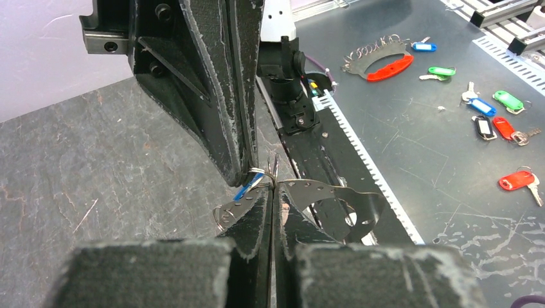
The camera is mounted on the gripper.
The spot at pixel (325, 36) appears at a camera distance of 68 cm.
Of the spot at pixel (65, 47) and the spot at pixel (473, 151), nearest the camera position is the spot at pixel (473, 151).
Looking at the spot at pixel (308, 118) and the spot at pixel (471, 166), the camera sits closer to the spot at pixel (471, 166).
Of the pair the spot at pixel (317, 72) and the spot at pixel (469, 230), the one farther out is the spot at pixel (317, 72).
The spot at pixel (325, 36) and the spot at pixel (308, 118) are 27 cm apart.
